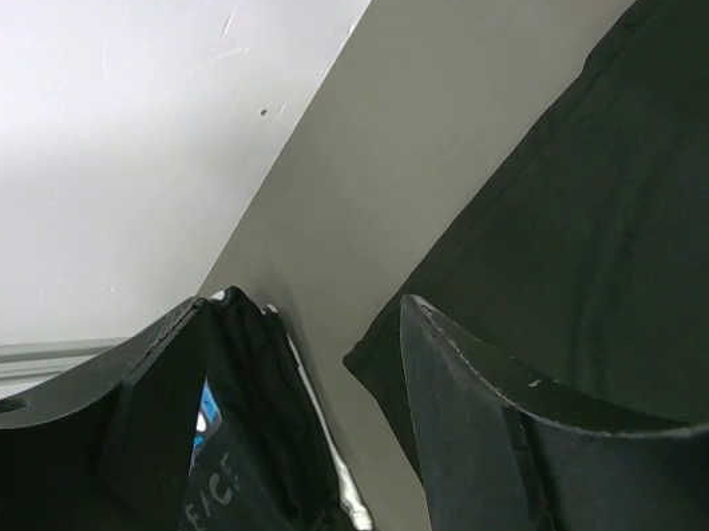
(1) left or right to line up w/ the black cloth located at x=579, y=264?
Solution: right
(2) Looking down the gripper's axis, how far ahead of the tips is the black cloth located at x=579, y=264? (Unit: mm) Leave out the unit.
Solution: 80
